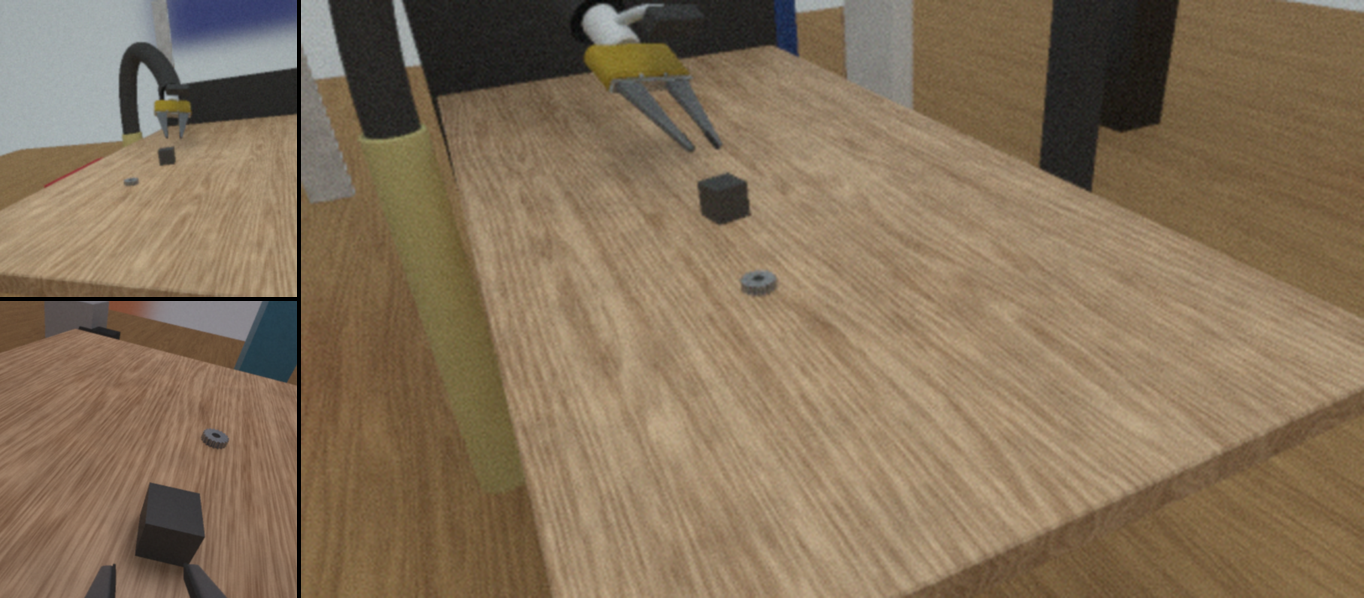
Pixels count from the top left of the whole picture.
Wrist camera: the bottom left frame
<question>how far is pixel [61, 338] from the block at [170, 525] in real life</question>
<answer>55.1 cm</answer>
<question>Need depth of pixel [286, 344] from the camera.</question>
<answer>164.7 cm</answer>
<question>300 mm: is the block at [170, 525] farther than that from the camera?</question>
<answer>nope</answer>
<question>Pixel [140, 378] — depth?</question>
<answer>47.3 cm</answer>
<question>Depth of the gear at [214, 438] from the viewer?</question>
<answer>32.9 cm</answer>
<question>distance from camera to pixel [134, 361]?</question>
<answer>54.1 cm</answer>
